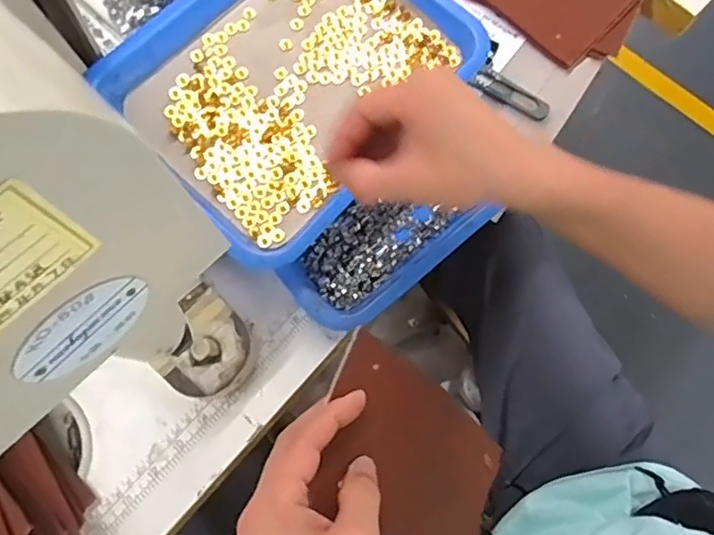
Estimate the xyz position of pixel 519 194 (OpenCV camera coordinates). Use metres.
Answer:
(0.096, -0.043, 0.335)

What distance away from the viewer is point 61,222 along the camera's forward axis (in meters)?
0.165

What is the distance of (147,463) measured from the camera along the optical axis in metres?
0.455

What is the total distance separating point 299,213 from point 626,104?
1113 mm

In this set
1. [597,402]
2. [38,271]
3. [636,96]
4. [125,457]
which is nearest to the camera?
[38,271]

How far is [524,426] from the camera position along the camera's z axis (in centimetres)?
61.9

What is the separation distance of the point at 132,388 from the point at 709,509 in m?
0.503

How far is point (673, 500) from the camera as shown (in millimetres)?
511

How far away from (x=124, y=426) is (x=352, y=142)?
28.9 centimetres

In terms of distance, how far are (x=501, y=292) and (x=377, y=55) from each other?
283mm

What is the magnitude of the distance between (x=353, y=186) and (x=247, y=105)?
0.184 meters

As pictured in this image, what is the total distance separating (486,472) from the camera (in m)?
0.504

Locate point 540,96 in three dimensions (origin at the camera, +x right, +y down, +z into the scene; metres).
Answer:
(0.166, -0.154, 0.513)

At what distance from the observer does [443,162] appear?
0.328 metres

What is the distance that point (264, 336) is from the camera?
476mm

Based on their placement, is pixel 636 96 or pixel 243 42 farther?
pixel 636 96

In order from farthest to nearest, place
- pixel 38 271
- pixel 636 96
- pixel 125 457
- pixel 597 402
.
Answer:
pixel 636 96
pixel 597 402
pixel 125 457
pixel 38 271

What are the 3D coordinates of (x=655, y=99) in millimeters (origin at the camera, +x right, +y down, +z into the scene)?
(679, -382, 1279)

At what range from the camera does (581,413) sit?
1.955ft

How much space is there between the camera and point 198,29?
0.496m

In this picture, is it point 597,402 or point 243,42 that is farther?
point 597,402

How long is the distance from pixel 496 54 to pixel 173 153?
301 millimetres
